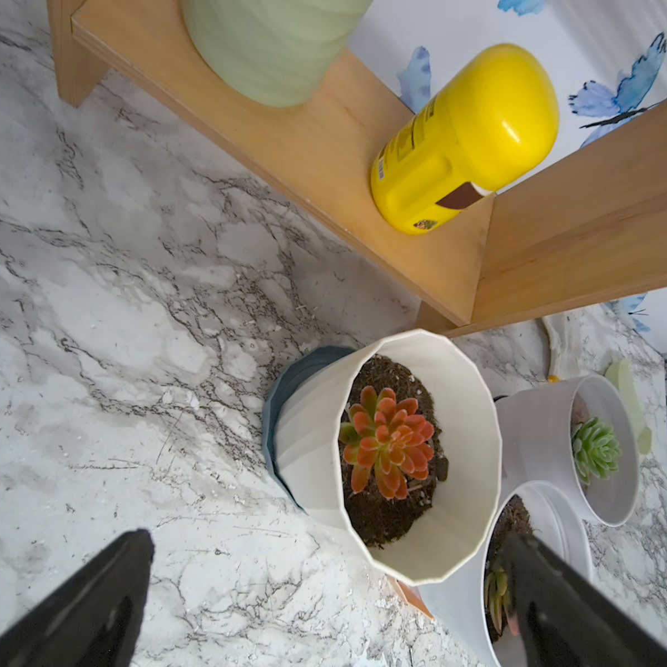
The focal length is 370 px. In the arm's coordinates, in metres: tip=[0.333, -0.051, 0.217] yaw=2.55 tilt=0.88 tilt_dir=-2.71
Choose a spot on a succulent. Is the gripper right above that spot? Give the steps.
Succulent: at (597, 452)
Going straight down, the gripper lands at: (172, 483)
Error right in the image ~ 0.352 m
Error up in the image ~ 0.015 m
Image right, in the arm's axes = (cos(yaw), sin(yaw)) = (cos(2.55), sin(2.55)) = (-0.830, 0.558)
Image up, in the arm's axes = (-sin(yaw), cos(yaw)) = (-0.558, -0.830)
Move = error right * image right + error up * image up = 0.352 * (-0.830, 0.558) + 0.015 * (-0.558, -0.830) = (-0.301, 0.184) m
Goal = tip + move = (0.333, -0.051) + (-0.301, 0.184) = (0.032, 0.133) m
Distance to move = sqrt((-0.301)**2 + 0.184**2) = 0.353 m
Lined up (within 0.02 m)? 0.353 >= 0.02, so no
